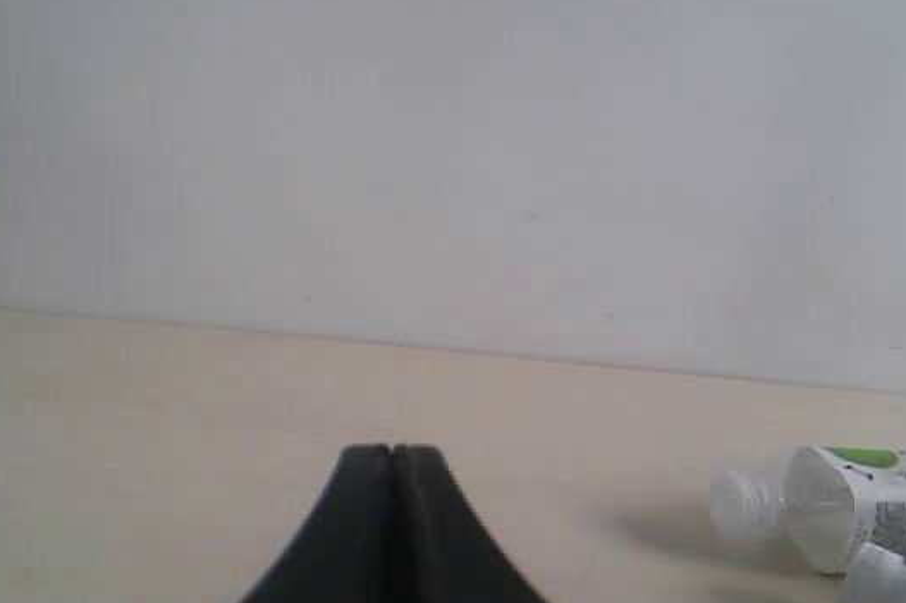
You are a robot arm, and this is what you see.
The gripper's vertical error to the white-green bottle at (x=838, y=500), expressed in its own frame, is 21.2 cm down.
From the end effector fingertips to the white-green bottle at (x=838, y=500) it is 44.7 cm.
